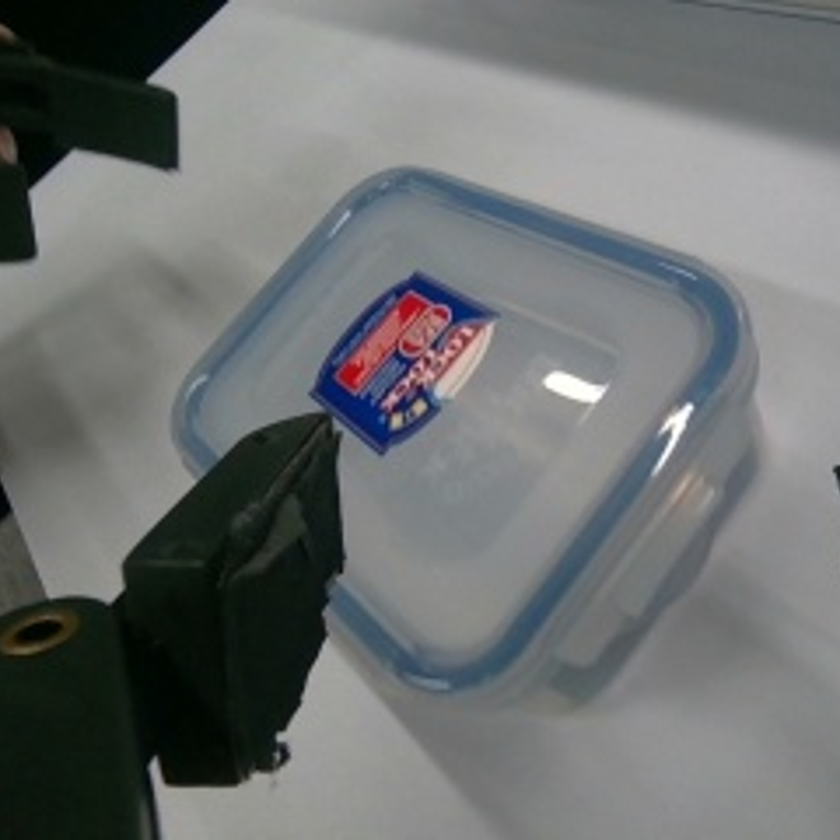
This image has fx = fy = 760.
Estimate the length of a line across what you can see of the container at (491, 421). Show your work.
Physical span ≈ 12.7 cm
Opposite edges: (290, 255), (678, 593)
Apparent span = √((678 - 290)² + (593 - 255)²) = 515 px
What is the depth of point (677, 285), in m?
0.139
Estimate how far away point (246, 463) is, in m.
0.084
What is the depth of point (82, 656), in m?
0.060
